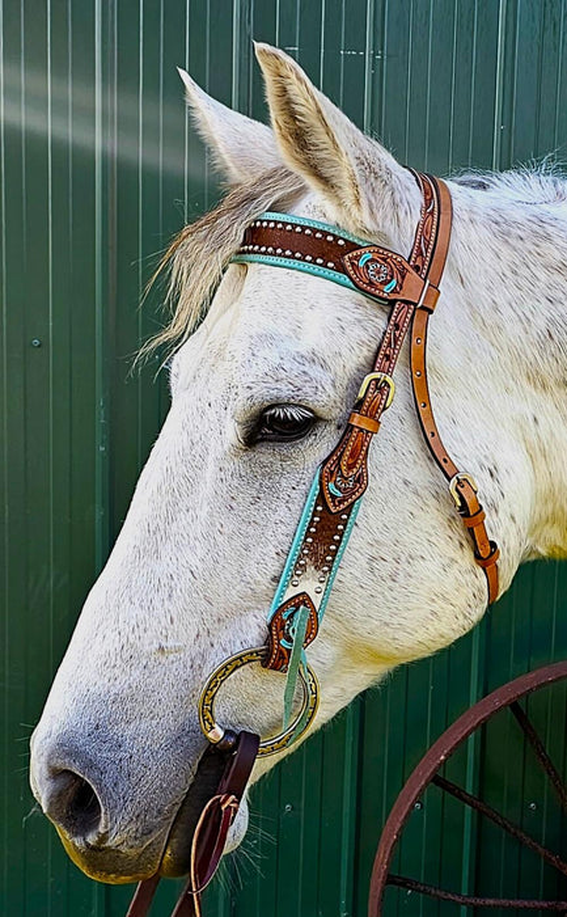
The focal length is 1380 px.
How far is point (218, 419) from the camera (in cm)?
93.8
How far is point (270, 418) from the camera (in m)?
0.929
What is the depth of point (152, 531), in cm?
93.6
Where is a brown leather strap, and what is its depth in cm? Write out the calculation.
Position in the image: (426, 409)
Opposite edges: (414, 173), (489, 601)
Size in pixels = sqrt((489 - 414)**2 + (601 - 173)**2) = 435 px
Real size ~ 30.0 cm
Depth = focal length * real size / size in pixels = 1380 * 30.0 / 435 = 95.2 cm
